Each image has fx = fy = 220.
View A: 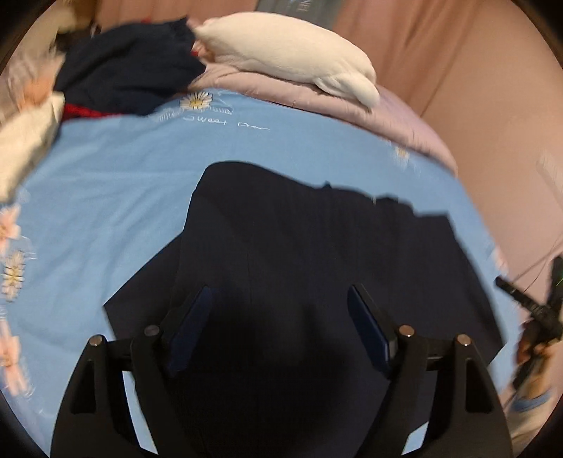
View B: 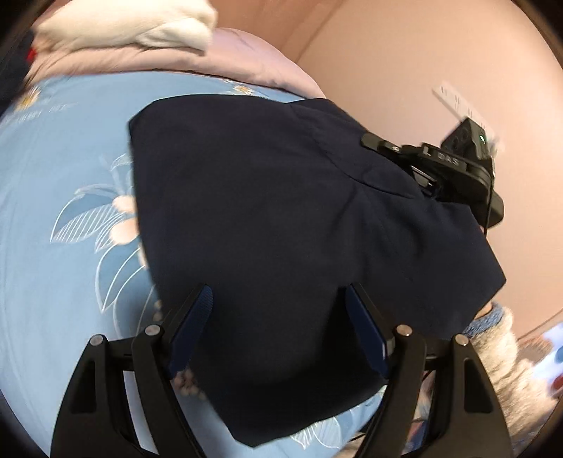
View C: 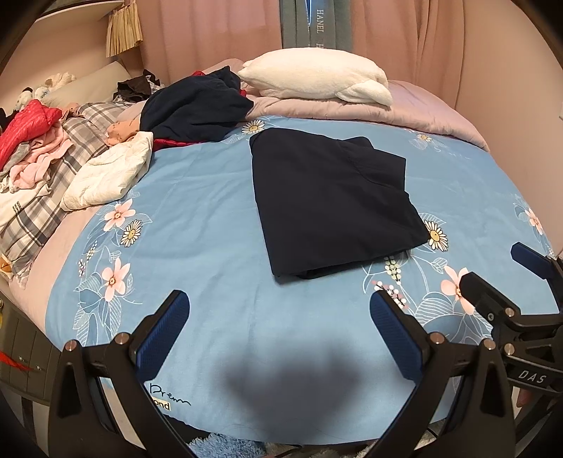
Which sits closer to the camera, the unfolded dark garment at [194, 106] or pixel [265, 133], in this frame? pixel [265, 133]
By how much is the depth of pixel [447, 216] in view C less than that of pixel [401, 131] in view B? 569 millimeters
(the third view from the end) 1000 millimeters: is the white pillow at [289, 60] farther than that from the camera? no
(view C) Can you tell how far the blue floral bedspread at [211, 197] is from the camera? 410 millimeters
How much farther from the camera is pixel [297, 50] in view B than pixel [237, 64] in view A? 646 millimeters
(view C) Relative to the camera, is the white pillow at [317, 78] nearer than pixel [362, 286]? no
